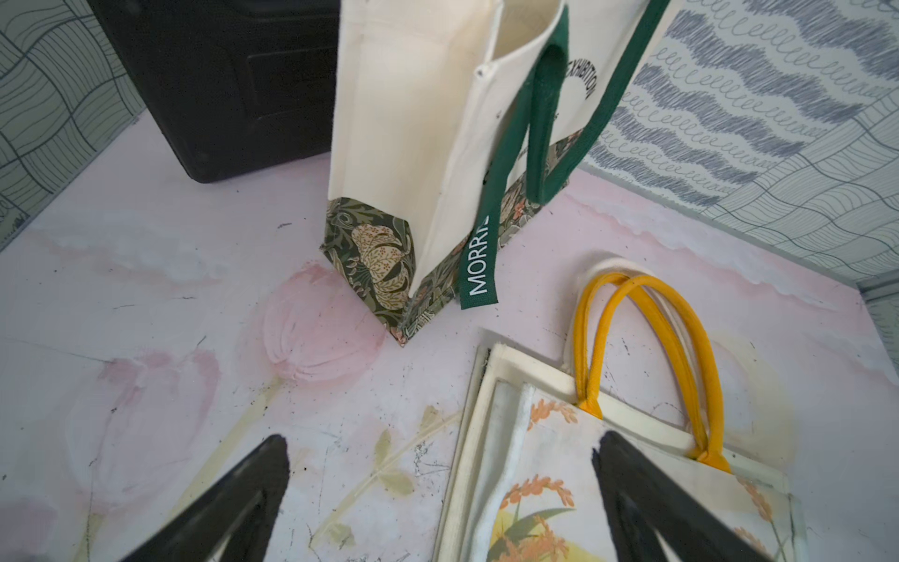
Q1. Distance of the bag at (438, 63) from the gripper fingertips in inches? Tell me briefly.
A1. About 6.0 in from the bag at (438, 63).

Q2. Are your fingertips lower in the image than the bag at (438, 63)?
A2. Yes.

